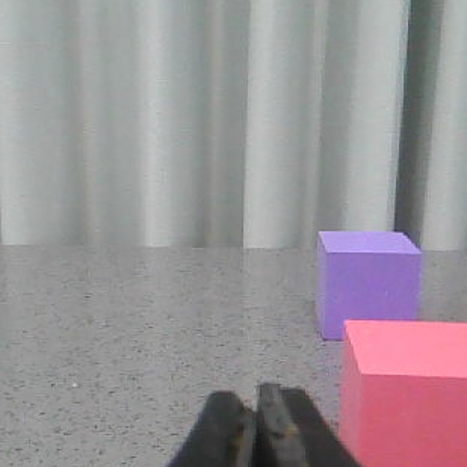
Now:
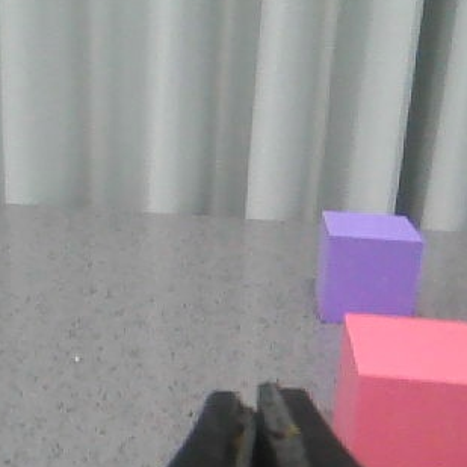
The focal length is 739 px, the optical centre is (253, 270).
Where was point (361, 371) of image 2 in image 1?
[364, 370]
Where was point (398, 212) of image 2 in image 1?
[395, 230]
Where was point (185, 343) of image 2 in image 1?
[185, 365]
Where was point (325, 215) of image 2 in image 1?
[322, 234]
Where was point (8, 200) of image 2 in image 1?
[5, 241]
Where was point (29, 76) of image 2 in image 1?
[22, 117]
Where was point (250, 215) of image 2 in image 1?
[248, 244]
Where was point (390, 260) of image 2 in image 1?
[390, 272]
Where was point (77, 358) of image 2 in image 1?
[75, 384]
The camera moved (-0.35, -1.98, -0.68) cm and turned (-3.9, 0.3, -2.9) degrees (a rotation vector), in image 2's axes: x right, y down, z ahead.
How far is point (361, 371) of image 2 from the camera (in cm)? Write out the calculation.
Same point in image 1: (364, 370)
Lens distortion: small
With the camera's turn undone = (364, 370) rotated by (3.9, -0.3, 2.9) degrees = (355, 324)
Parallax in y = 324 - 371 = -47 px
Pixels from centre = 324 - 270 = 54 px
Depth = (focal length · move down - pixels from centre · move ahead) / parallax = (739 · (-1.98) - 54 · (-0.68)) / (-47) = (-1463.22 - (-36.72)) / (-47) = -1426.5 / (-47) = 30.4 cm
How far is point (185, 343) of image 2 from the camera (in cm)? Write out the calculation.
Same point in image 1: (185, 365)
Lens distortion: small
With the camera's turn undone = (185, 365) rotated by (3.9, -0.3, 2.9) degrees = (178, 311)
Parallax in y = 311 - 343 = -32 px
Pixels from centre = 311 - 270 = 41 px
Depth = (focal length · move down - pixels from centre · move ahead) / parallax = (739 · (-1.98) - 41 · (-0.68)) / (-32) = (-1463.22 - (-27.88)) / (-32) = -1435.34 / (-32) = 44.9 cm
